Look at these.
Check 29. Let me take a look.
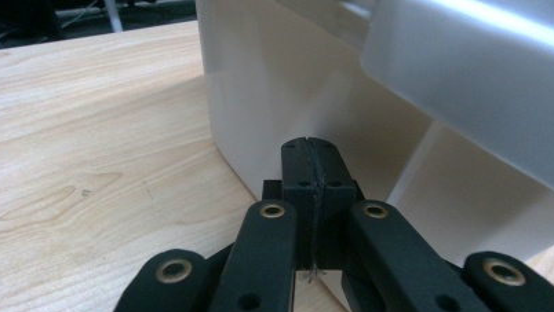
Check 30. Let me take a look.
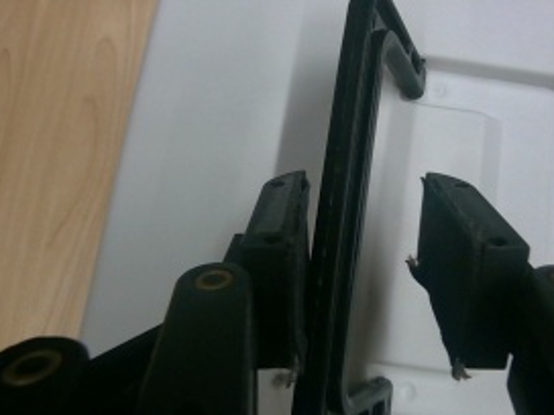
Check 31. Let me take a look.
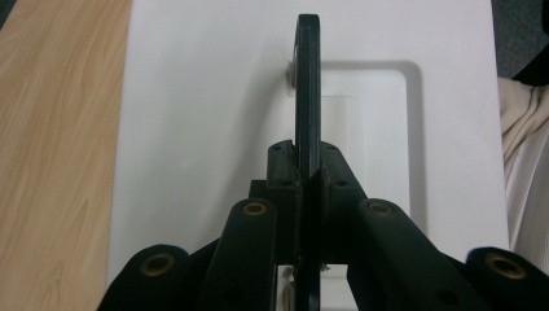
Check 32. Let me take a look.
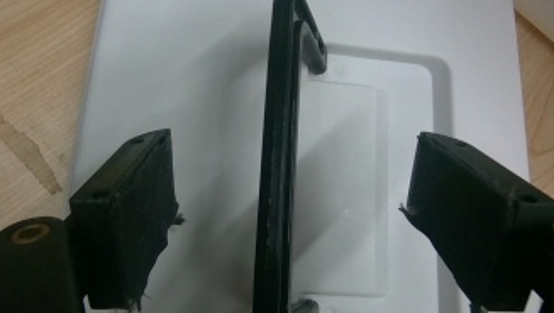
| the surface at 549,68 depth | 19 centimeters |
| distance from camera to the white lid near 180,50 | 14 centimeters |
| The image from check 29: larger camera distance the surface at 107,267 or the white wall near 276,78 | The surface at 107,267 |
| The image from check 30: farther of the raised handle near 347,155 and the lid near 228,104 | The lid |
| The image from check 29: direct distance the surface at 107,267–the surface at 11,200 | 7 centimeters |
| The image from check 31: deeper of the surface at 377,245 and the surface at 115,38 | The surface at 115,38 |
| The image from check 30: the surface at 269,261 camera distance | 7 centimeters |
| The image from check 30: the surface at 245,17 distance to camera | 15 centimeters |
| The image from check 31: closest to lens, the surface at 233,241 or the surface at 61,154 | The surface at 233,241 |
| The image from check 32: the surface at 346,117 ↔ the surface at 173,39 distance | 8 centimeters |
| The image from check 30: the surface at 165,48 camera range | 15 centimeters |
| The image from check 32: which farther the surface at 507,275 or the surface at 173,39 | The surface at 173,39 |
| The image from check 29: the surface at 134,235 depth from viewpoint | 16 centimeters |
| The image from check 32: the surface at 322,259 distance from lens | 14 centimeters |
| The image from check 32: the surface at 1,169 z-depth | 15 centimeters |
